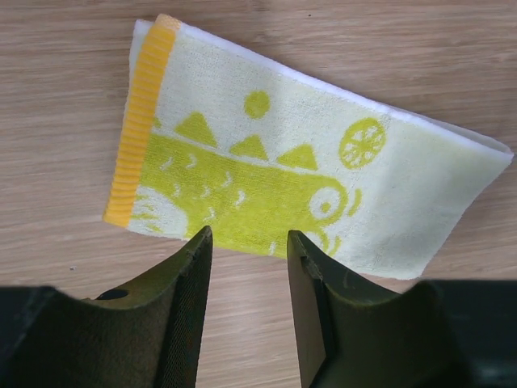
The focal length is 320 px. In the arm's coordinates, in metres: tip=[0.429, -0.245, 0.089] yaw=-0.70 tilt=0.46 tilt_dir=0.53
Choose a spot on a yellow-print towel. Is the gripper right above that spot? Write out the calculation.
Yellow-print towel: at (239, 145)
Spot straight below the gripper: (238, 187)
Offset right in the picture ~ 0.001 m
Offset up in the picture ~ 0.027 m
Picture right, in the arm's axes = (cos(yaw), sin(yaw)) = (cos(-0.70), sin(-0.70)) = (0.765, -0.644)
Picture up, in the arm's axes = (-sin(yaw), cos(yaw)) = (0.644, 0.765)
Move = offset right * picture right + offset up * picture up = 0.001 * (0.765, -0.644) + 0.027 * (0.644, 0.765) = (0.018, 0.020) m
Goal = tip + move = (0.429, -0.245) + (0.018, 0.020) = (0.447, -0.225) m
Distance to move = sqrt(0.018**2 + 0.020**2) = 0.027 m
Lined up (within 0.02 m)? 0.027 >= 0.02, so no
